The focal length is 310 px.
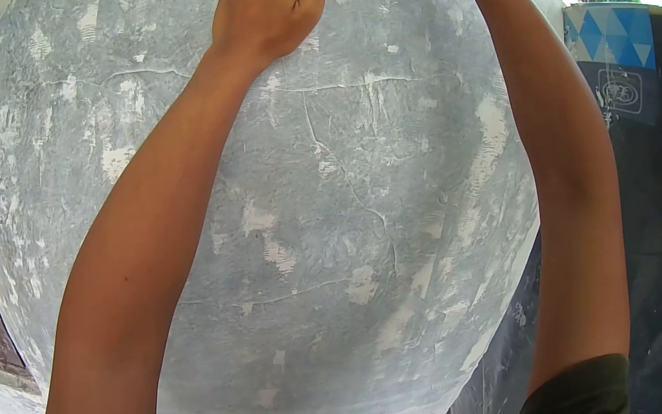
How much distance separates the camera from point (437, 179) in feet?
1.183

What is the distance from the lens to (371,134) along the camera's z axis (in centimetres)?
31.4

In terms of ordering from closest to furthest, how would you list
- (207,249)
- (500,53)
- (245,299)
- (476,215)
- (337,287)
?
1. (500,53)
2. (207,249)
3. (245,299)
4. (337,287)
5. (476,215)

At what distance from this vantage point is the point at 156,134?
0.575 ft

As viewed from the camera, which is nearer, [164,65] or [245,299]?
[164,65]

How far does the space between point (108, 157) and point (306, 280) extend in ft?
0.827

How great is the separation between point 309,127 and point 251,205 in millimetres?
97

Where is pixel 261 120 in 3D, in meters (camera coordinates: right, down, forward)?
(-0.064, -0.081, 0.275)

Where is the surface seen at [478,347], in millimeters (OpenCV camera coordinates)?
(312, 286, 533)

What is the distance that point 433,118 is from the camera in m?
0.331

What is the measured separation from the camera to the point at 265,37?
207 mm

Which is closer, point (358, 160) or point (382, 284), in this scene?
point (358, 160)

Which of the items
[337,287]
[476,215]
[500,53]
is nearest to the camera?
[500,53]

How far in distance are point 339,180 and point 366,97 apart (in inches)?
3.58

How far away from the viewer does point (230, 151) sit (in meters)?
0.274

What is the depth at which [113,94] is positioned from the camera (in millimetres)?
217

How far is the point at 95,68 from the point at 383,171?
0.317 meters

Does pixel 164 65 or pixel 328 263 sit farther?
pixel 328 263

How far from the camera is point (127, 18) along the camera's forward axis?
0.195m

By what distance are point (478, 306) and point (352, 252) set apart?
0.962ft

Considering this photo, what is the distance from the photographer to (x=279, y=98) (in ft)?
0.893

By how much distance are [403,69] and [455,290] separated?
32.8 cm

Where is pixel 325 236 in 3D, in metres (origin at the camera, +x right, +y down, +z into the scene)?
(-0.006, 0.032, 0.337)
